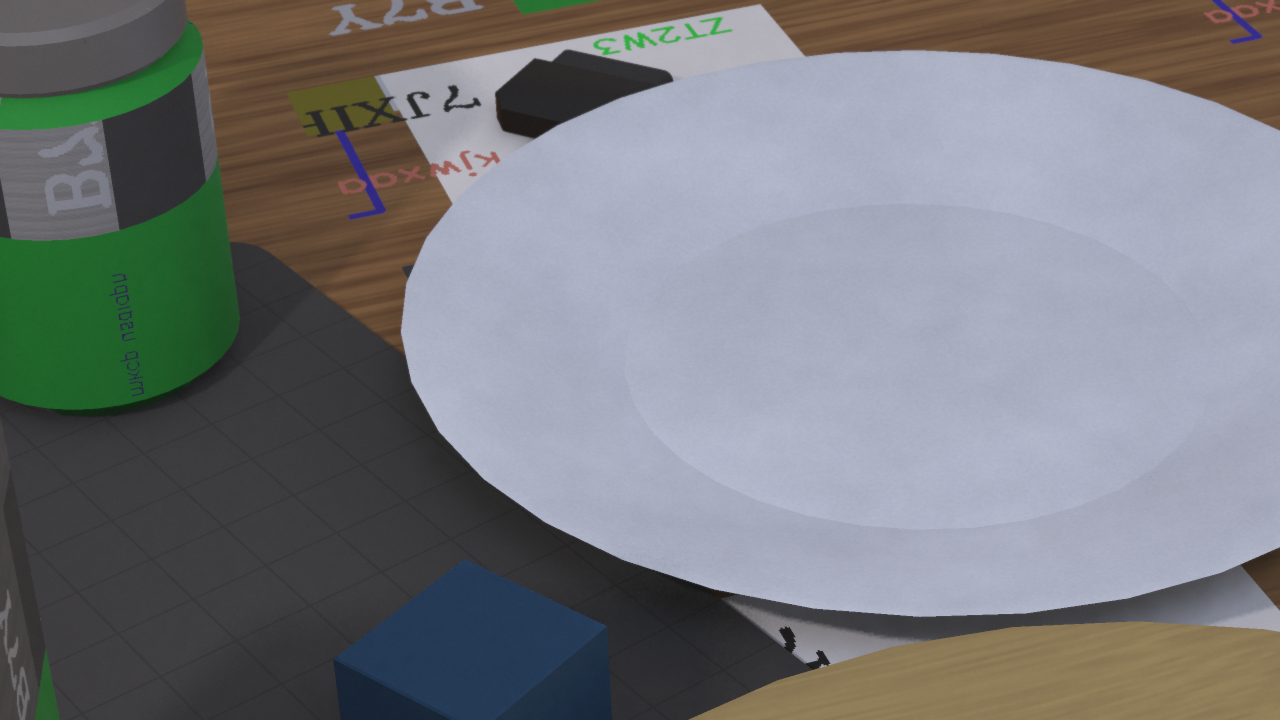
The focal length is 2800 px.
Depth check: is the surface at <1247, 654> in front of the plug at <568, 90> from the camera's point of view? Answer yes or no. Yes
How far away does the plate at <876, 332> sit from the point where this was shot? Roughly 0.639 metres
Is the camera closer to the surface at <196, 9> than to the surface at <998, 705>? Answer yes or no. No
Compute the norm of the vector from the surface at <737, 348> to the plate at <876, 332>. Roughly 0.032 metres
How much distance separates the camera from the surface at <425, 305>? Roughly 0.625 metres
Compare the depth of the surface at <526, 556> and the surface at <1180, 174>; which is closer to the camera? The surface at <526, 556>
Estimate the camera's range to the surface at <737, 348>. Roughly 0.635 metres
